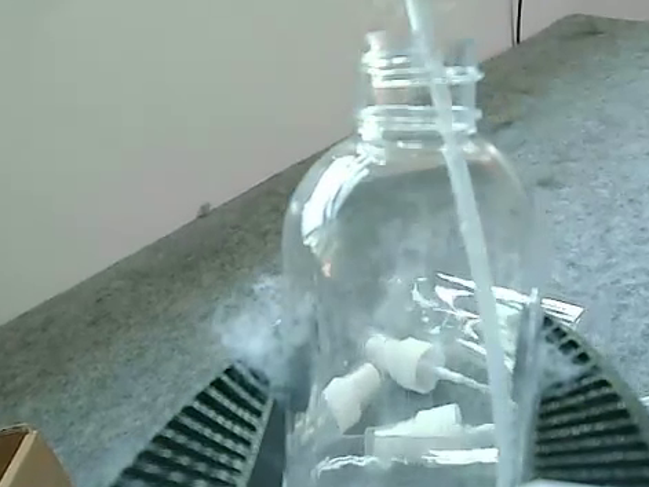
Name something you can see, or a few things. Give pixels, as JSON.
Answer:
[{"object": "clear bottle", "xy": [397, 251]}]

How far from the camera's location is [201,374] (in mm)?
339

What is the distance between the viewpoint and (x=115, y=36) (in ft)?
1.434

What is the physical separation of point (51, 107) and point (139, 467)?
392 mm

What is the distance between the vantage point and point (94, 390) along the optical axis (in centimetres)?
35.5

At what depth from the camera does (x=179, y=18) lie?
18.05 inches

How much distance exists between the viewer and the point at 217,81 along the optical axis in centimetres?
48.9

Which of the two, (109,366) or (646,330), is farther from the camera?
(109,366)

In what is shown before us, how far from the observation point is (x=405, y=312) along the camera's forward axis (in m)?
0.101

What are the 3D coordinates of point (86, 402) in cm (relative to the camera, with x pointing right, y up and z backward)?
(-13.1, -8.7, -34.7)

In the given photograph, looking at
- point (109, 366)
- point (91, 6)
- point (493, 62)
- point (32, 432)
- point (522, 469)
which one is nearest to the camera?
point (522, 469)

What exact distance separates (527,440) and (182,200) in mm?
436

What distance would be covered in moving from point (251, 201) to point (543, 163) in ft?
0.752

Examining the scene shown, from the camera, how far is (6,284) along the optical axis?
1.453ft

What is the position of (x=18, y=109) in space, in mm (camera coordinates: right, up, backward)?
(-202, 89, -417)

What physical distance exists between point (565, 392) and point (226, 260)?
35.6 cm

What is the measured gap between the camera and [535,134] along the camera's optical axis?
47.8 cm

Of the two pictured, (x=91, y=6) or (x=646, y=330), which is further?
(x=91, y=6)
